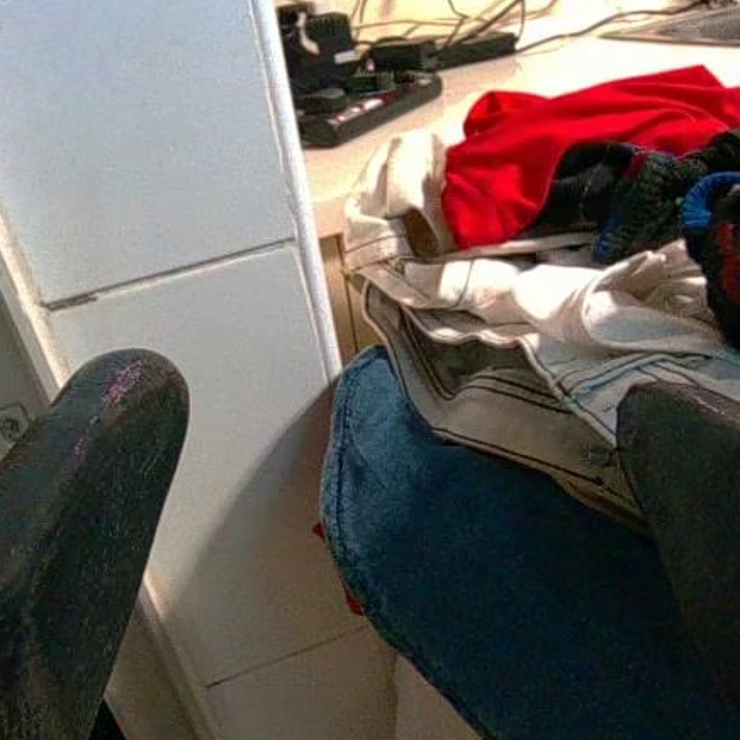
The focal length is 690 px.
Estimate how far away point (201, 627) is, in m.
0.41
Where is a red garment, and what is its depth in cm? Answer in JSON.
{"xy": [520, 133], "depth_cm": 38.6}
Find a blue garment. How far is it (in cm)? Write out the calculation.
Pixel: (526, 603)
Edges: (443, 691), (578, 504)
Span in pixels = √((578 − 443)² + (691 − 504)²) = 231 px
True span ≈ 9.0 cm
Depth = focal length × true span ÷ span in pixels = 690 × 9.0 ÷ 231 = 26.9 cm
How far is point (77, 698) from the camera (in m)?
0.07
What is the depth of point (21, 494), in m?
0.07
